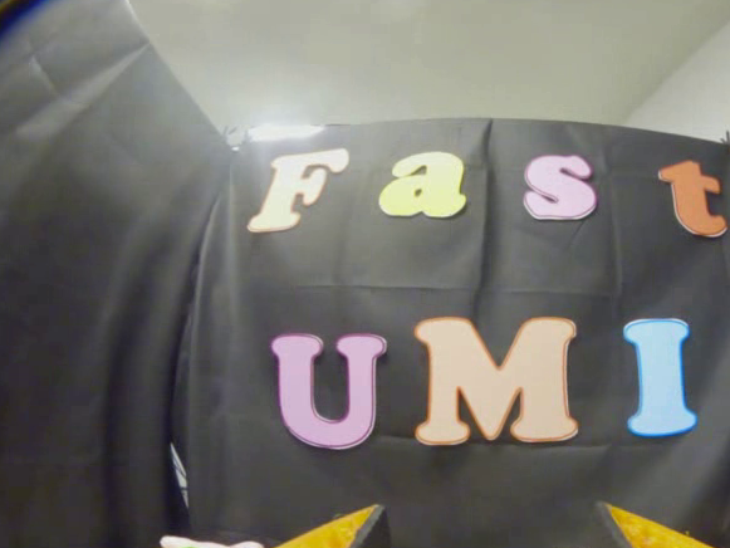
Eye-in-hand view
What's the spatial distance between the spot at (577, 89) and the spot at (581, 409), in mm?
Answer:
1913
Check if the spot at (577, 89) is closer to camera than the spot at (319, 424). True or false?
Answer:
False.
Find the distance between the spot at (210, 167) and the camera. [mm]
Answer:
1321
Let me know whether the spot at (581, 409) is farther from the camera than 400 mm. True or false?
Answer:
True.
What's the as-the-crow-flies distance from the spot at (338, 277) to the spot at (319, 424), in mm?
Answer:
425
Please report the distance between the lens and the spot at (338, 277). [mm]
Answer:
1087
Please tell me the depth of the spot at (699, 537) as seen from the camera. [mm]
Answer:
492
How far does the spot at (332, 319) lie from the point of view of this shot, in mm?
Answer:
1043
